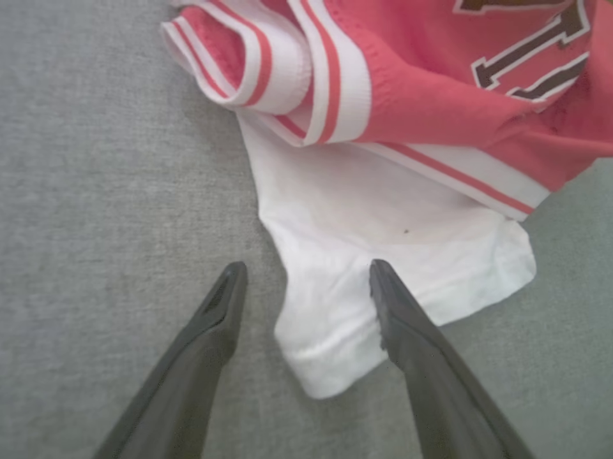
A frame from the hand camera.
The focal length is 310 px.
> I need the depth offset of the point at (x=281, y=440) relative to the point at (x=199, y=360), please. Measure in centimetres. Answer in a sentence.
That's about 2.2 centimetres.
> I need the depth offset of the point at (x=297, y=324) relative to the point at (x=183, y=363), please. Measure in centimetres. Answer in a sentence.
That's about 3.3 centimetres.
> I need the depth offset of the point at (x=579, y=114) relative to the point at (x=348, y=75), please. Measure in centimetres. Answer in a sentence.
That's about 4.6 centimetres.
> How far from the camera would you say the point at (x=262, y=20) is? Measure in centimetres. Answer in a sentence.
I'd estimate 9.8 centimetres.
> Find the real distance, not the image one, between the point at (x=297, y=324) and the point at (x=281, y=440). Measure in centimetres. Tell me briefly.
Best guess: 3.4 centimetres.
